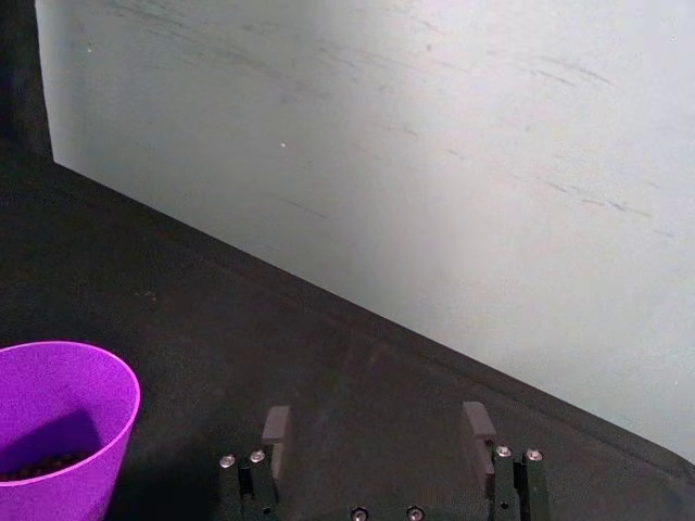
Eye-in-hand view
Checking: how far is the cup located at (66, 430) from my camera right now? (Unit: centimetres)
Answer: Approx. 19 cm.
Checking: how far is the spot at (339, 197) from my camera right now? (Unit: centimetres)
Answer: Approx. 71 cm.
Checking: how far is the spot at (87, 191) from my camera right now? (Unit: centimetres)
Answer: Approx. 46 cm.
